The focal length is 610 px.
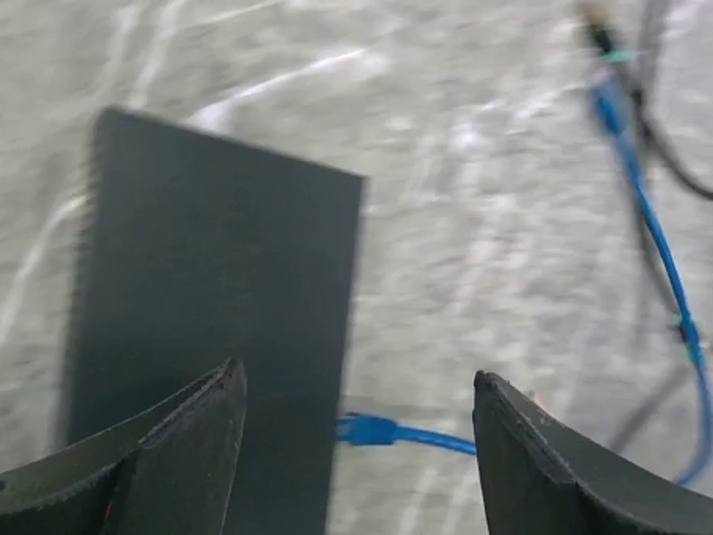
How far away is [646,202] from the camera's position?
15.99 inches

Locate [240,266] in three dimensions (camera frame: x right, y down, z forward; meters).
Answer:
(-0.041, 0.000, 0.221)

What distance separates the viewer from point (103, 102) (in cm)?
22.1

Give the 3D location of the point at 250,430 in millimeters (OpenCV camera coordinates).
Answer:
(-38, 60, 222)

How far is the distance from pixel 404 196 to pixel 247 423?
132mm

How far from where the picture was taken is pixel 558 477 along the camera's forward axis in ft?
0.263

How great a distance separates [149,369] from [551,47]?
288 mm

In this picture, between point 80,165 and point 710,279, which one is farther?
point 710,279

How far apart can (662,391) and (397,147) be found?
281mm

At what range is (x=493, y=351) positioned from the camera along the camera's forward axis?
0.329 meters

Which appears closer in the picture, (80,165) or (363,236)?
(80,165)

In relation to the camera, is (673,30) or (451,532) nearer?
(451,532)

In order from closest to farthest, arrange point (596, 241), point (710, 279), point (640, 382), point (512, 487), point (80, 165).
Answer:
point (512, 487) → point (80, 165) → point (596, 241) → point (640, 382) → point (710, 279)

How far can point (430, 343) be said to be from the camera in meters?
0.303

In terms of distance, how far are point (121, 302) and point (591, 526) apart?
0.168 metres

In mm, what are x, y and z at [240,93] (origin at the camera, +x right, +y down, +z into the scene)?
(-46, -69, 249)

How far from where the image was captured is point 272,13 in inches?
10.17

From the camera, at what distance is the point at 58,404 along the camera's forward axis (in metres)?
0.208

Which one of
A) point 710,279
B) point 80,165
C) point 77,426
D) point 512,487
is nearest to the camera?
point 512,487

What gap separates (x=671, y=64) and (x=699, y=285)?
164mm

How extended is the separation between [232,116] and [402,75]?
0.092 metres

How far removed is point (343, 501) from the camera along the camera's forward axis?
0.895ft

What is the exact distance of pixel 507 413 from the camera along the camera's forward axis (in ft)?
0.365
